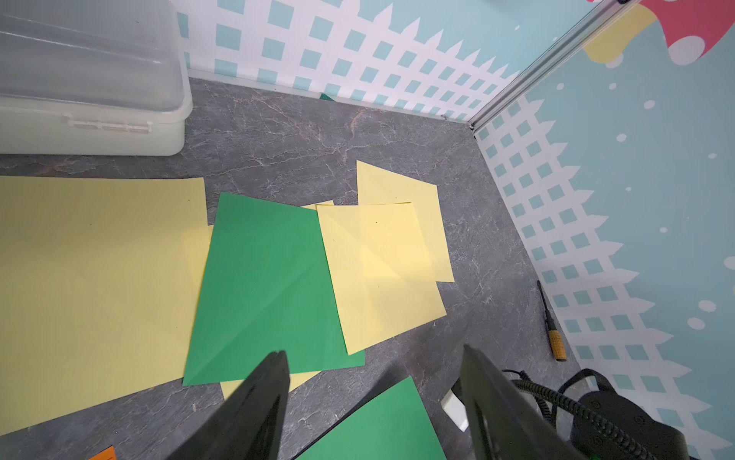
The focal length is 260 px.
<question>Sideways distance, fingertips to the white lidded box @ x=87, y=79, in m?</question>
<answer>Left 0.209 meters.</answer>
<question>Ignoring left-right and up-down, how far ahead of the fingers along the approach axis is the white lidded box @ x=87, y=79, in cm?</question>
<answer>Roughly 15.1 centimeters.</answer>
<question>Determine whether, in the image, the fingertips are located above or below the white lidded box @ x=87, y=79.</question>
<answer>Below.</answer>
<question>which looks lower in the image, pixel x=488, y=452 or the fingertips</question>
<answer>Pixel x=488, y=452.</answer>
